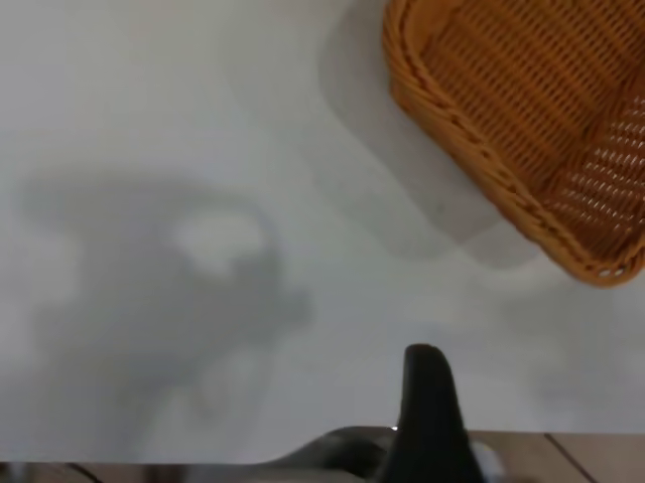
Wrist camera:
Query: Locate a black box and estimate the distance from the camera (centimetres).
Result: There isn't a black box in this view.
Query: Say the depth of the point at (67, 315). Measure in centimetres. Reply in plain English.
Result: The distance from the camera to the point at (67, 315) is 34.9 cm.
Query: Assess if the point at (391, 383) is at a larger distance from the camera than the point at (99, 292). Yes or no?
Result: no
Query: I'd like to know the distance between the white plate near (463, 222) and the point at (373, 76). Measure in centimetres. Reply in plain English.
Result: This photo doesn't show any white plate.
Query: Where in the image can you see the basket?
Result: (563, 121)
